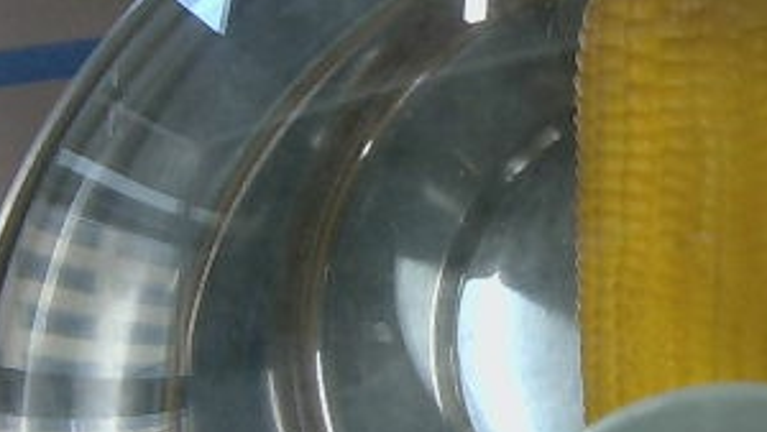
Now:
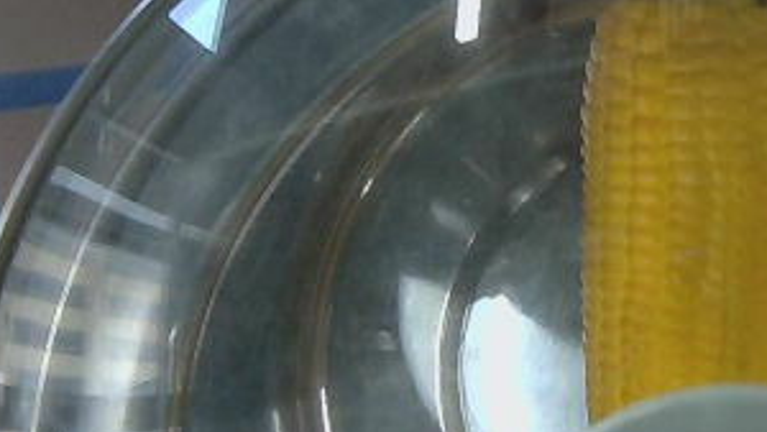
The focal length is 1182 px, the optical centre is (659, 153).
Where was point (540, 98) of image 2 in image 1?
[533, 69]
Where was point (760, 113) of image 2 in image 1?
[752, 79]
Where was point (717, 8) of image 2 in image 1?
out of view
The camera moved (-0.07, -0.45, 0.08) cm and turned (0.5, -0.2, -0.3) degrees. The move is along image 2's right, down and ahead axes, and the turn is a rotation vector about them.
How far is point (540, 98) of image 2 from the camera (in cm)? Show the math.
Same point in image 1: (533, 69)
Lens distortion: small
With the camera's turn undone = (533, 69) rotated by (-0.5, 0.2, 0.3) degrees = (538, 79)
Shift in y = 79 − 98 = -19 px
Pixels from centre = 79 − 153 = -74 px
Depth = (focal length × move down − pixels from centre × move ahead) ÷ shift = (1182 × (-0.45) − (-74) × 0.08) ÷ (-19) = (-531.9 − (-5.92)) ÷ (-19) = -525.98 ÷ (-19) = 27.7 cm
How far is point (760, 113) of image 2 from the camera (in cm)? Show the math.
Same point in image 1: (752, 79)
Lens distortion: small
With the camera's turn undone = (752, 79) rotated by (-0.5, 0.2, 0.3) degrees = (756, 90)
Shift in y = 90 − 113 = -23 px
Pixels from centre = 90 − 153 = -63 px
Depth = (focal length × move down − pixels from centre × move ahead) ÷ shift = (1182 × (-0.45) − (-63) × 0.08) ÷ (-23) = (-531.9 − (-5.04)) ÷ (-23) = -526.86 ÷ (-23) = 22.9 cm
